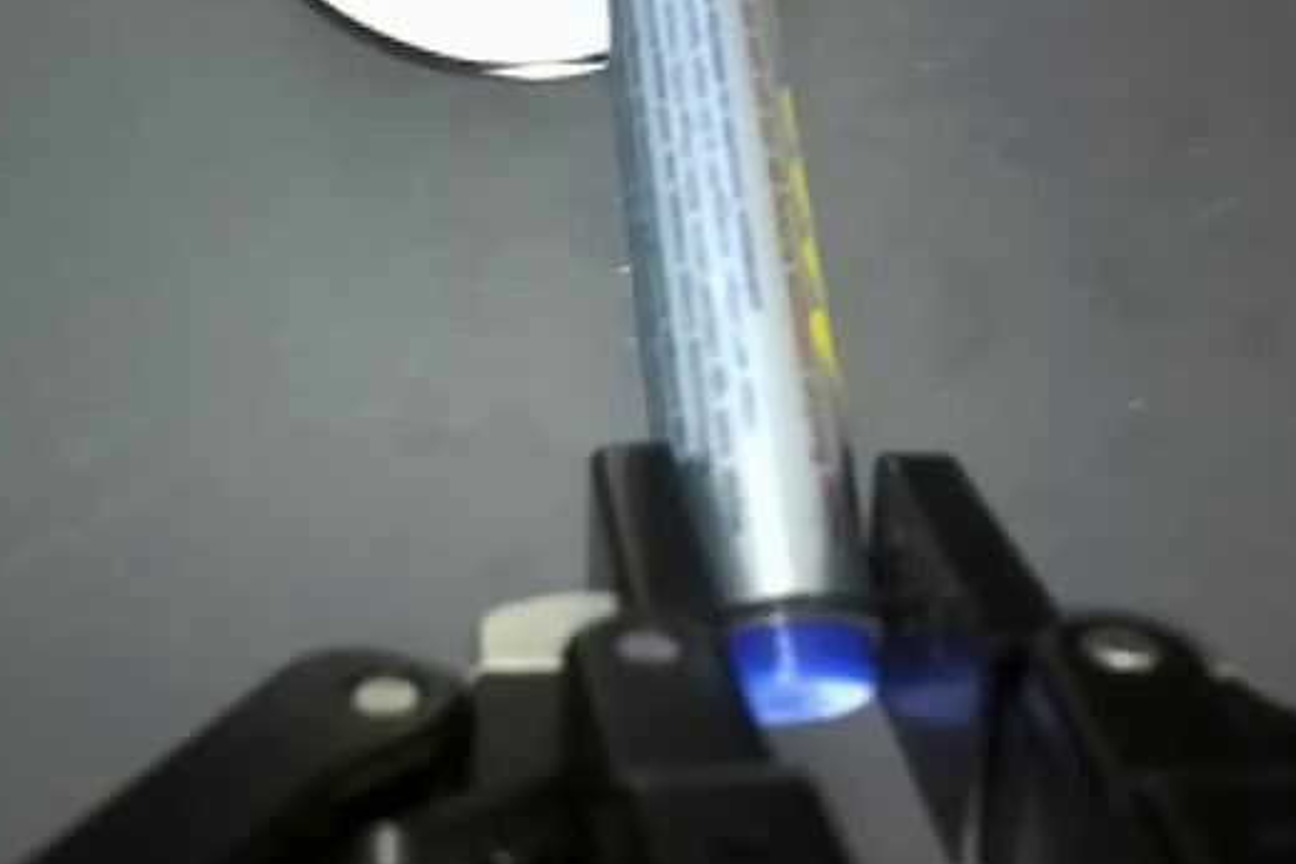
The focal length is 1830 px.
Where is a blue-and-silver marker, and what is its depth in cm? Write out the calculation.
Position in the image: (710, 166)
Opposite edges: (623, 185), (799, 158)
Size in the image = sqrt((799 - 623)^2 + (185 - 158)^2) = 178 px
Actual size ≈ 1.8 cm
Depth = focal length * actual size / size in the image = 1830 * 1.8 / 178 = 18.5 cm
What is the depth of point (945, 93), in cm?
35.8
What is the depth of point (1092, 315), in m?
0.376
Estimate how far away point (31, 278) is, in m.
0.379
